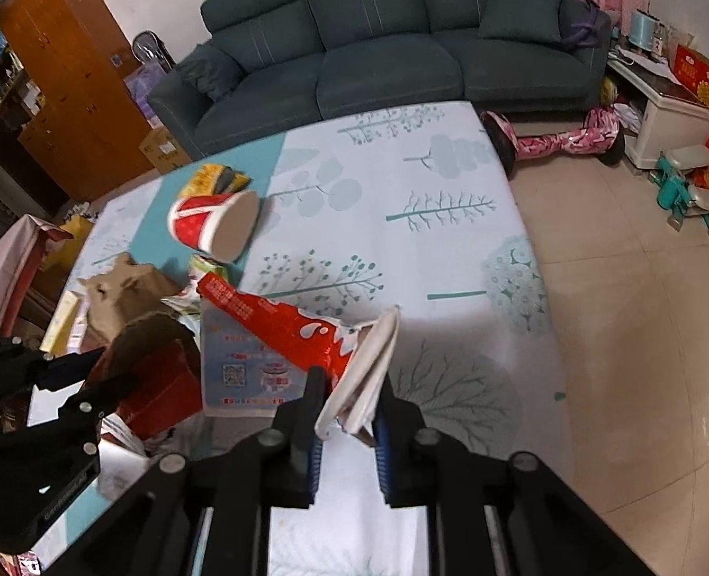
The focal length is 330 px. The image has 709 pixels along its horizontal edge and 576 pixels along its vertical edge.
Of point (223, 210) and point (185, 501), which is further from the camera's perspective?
point (223, 210)

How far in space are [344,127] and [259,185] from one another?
128mm

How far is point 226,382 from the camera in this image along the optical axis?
0.544 feet

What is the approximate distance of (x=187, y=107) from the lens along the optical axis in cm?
117.3

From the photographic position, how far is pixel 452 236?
0.250 m

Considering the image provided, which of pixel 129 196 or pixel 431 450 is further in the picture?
pixel 129 196

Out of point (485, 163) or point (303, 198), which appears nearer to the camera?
point (485, 163)

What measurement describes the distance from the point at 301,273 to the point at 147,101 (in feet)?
4.756

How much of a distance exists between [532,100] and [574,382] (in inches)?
42.56

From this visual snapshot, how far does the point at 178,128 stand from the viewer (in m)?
1.189

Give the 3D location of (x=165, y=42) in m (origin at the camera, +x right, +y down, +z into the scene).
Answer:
(-1.233, -1.636, 1.402)

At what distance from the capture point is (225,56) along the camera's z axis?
1.254 m

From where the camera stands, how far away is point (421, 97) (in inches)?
41.94

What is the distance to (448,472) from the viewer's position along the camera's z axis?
6.3cm

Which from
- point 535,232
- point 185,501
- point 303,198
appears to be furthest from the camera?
point 535,232

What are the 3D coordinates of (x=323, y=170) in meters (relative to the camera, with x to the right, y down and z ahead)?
(-0.033, -0.126, 0.332)

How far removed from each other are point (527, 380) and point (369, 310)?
4.82 inches

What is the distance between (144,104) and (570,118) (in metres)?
2.434

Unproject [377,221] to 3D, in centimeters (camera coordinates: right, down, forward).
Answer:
(2.0, -5.7, 27.6)

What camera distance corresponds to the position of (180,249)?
334 mm

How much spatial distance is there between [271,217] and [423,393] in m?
0.221

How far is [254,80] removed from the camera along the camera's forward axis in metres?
1.323

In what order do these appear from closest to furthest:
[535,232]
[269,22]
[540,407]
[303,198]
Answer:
[540,407]
[303,198]
[535,232]
[269,22]
